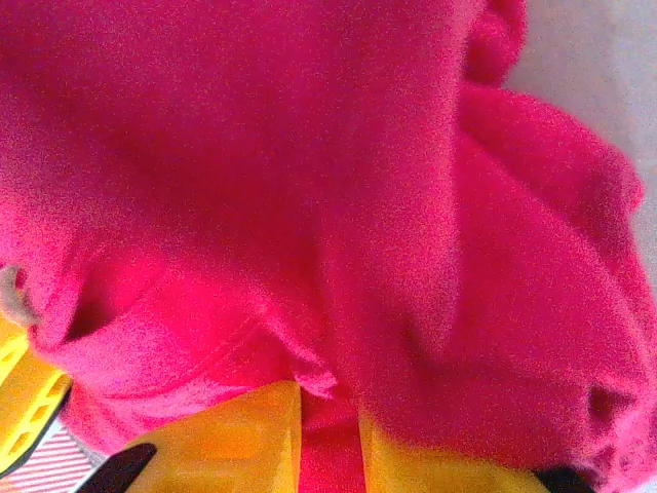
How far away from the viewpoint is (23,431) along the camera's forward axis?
0.466 feet

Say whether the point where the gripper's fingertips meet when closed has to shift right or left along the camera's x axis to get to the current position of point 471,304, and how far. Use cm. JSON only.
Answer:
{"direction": "right", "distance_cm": 2.7}

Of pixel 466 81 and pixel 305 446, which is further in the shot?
pixel 305 446

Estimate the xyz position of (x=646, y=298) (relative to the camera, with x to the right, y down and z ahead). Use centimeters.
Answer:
(6.1, 1.0, 7.6)

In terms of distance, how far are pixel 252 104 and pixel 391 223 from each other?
0.136 feet

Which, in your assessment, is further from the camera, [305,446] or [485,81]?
[305,446]

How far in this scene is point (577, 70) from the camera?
68 millimetres

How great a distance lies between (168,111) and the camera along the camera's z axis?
3.73 inches

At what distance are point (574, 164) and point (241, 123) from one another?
68mm

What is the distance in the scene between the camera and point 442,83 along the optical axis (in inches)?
2.86

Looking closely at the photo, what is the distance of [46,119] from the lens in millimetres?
102

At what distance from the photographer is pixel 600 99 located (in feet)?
0.223

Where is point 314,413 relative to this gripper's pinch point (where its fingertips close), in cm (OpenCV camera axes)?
(-0.4, 0.4, 0.2)

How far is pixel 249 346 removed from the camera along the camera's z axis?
9.9 cm

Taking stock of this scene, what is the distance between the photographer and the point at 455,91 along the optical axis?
0.241ft

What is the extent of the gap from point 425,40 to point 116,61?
0.238 feet

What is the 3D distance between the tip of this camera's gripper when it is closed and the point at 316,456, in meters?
0.016

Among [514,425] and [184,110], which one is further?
[184,110]

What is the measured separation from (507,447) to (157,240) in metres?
0.084

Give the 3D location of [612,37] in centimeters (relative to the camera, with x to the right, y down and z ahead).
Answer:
(4.6, -3.4, 6.4)

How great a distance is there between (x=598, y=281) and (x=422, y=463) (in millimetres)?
47

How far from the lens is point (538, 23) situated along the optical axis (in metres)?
0.067

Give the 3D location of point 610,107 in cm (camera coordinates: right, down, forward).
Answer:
(4.9, -2.4, 6.8)
